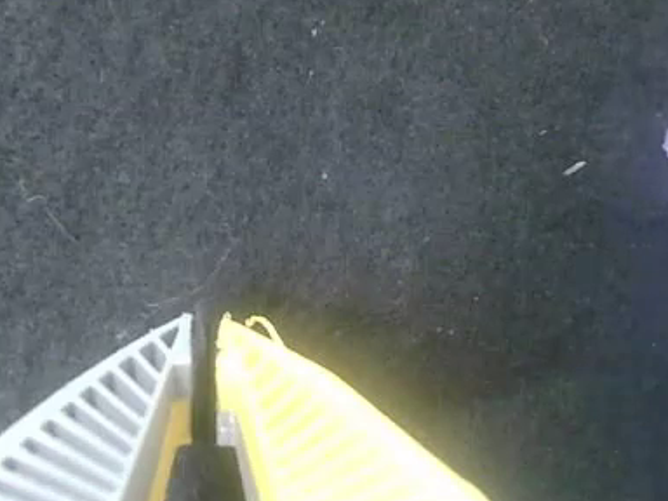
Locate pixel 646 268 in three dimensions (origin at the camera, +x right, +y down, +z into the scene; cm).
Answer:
(3.7, 0.2, 9.5)

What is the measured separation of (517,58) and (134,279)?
0.052m

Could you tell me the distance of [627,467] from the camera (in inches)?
3.71

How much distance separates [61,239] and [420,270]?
0.042 meters

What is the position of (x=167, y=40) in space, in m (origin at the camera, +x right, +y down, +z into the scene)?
(-0.019, -0.024, 0.088)

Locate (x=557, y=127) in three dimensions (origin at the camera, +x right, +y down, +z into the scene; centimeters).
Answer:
(2.7, -1.5, 9.4)

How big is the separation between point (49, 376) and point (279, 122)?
3.9 centimetres

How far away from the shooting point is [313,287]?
0.092 metres

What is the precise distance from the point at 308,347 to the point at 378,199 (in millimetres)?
19

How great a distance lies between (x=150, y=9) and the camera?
87 millimetres

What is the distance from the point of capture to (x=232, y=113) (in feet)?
0.292

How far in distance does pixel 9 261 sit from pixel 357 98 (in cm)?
4.4

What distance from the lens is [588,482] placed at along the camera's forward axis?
9.4 centimetres

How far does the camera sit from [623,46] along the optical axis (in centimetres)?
9.5

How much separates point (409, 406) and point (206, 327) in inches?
0.99

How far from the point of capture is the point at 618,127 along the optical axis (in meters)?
0.095

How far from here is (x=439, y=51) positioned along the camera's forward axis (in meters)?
0.093

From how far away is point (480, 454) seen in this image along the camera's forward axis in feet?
0.305
